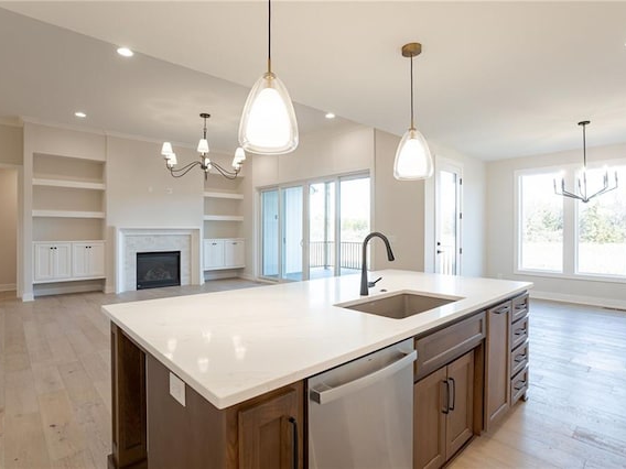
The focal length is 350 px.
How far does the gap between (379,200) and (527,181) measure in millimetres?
3039

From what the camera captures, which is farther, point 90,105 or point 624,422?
point 90,105

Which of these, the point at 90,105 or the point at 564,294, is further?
the point at 564,294

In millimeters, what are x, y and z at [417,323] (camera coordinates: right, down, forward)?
(447, 382, 1518)

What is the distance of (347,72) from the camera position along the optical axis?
3.02 metres

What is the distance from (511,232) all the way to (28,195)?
28.0ft

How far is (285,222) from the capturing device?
25.1 ft

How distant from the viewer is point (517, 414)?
7.88ft

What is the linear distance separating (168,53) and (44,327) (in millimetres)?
3725

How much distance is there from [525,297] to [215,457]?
92.8 inches

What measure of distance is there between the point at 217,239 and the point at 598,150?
7.44 meters

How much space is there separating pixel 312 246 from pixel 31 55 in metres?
4.94

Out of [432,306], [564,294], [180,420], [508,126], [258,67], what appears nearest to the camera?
[180,420]

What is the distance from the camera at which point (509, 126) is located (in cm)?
464

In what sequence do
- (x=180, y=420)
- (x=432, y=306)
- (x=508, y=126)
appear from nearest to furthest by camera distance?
(x=180, y=420) → (x=432, y=306) → (x=508, y=126)

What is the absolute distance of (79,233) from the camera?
6602 mm

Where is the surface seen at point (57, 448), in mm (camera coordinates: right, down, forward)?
(-1448, 1215, 1953)

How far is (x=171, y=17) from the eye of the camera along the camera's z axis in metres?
2.15

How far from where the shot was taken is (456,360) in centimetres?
181

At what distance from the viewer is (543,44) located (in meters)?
2.60

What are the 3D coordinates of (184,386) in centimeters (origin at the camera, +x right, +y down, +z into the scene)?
(-40, 48, 108)

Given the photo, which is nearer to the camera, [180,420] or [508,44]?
[180,420]

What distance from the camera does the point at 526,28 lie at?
2.38m
